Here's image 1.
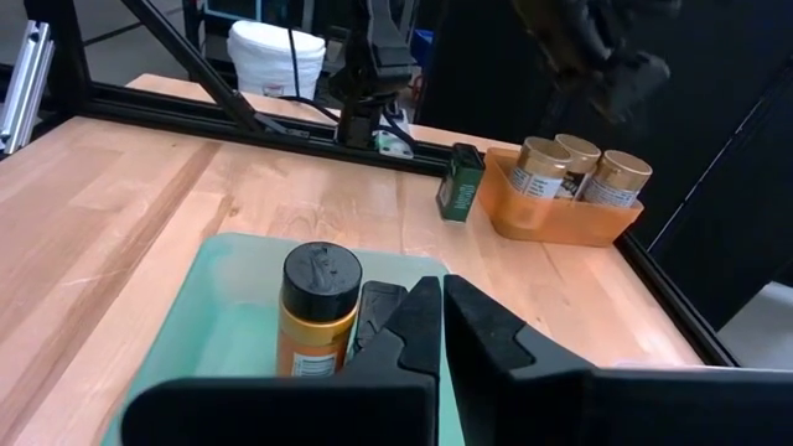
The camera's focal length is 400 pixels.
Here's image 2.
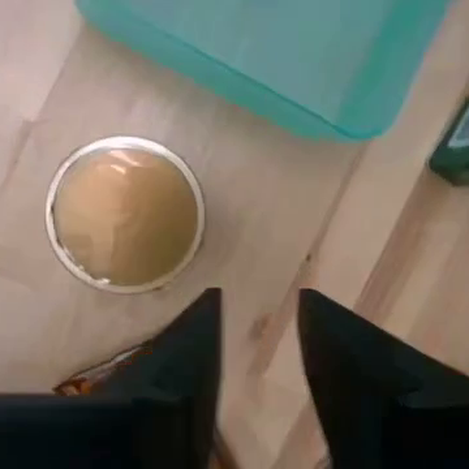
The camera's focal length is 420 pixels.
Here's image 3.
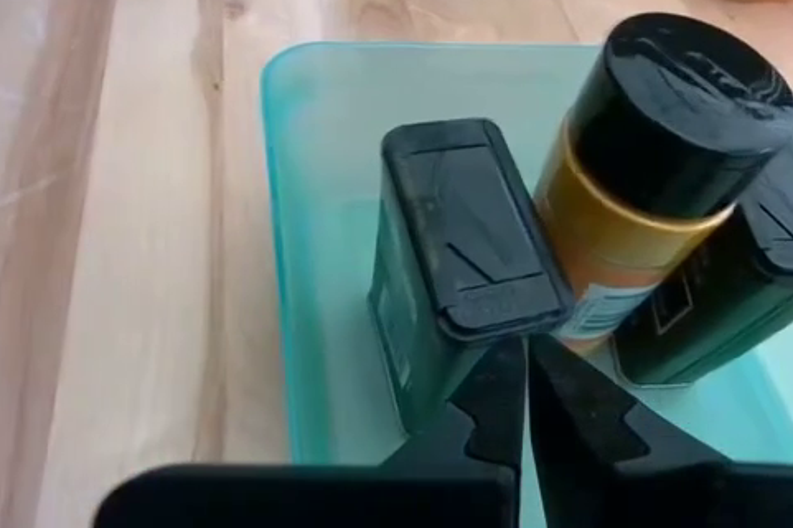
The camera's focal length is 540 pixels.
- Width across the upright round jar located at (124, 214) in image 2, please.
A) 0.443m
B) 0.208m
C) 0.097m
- C
